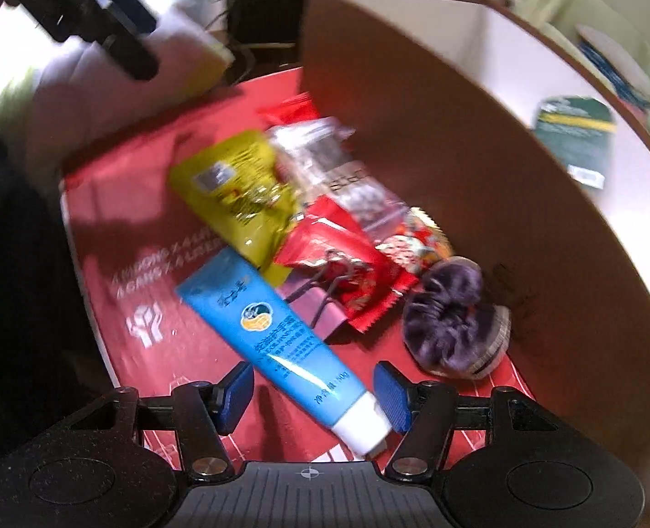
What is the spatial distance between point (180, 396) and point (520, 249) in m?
0.173

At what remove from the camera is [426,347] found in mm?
181

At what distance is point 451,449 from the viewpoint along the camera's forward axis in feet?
0.564

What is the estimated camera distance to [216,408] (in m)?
0.090

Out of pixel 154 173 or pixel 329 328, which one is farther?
pixel 154 173

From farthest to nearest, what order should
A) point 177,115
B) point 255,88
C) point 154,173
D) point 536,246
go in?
point 255,88
point 177,115
point 154,173
point 536,246

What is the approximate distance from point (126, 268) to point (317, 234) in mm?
128

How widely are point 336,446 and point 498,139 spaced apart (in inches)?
7.10

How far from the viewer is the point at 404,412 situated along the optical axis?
0.312 ft

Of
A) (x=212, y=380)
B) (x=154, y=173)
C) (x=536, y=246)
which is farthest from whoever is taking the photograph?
(x=154, y=173)

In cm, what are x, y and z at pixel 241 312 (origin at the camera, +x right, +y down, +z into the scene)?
(-4.5, 2.6, 18.2)

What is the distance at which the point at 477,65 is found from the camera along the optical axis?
1.125ft

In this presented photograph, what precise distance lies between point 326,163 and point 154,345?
15.3 centimetres

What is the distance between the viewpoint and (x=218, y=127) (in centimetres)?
26.5

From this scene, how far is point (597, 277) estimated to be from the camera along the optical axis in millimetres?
124

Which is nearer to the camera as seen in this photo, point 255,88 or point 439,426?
point 439,426

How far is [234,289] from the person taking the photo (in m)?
0.189

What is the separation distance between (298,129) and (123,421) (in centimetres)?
20.0

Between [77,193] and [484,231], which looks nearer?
[484,231]

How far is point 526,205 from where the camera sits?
148 mm

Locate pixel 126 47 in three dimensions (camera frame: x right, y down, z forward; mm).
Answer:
(-93, -108, 120)

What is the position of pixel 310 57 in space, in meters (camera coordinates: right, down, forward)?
(-0.009, -0.163, 0.233)

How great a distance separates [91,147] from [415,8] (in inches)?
12.80
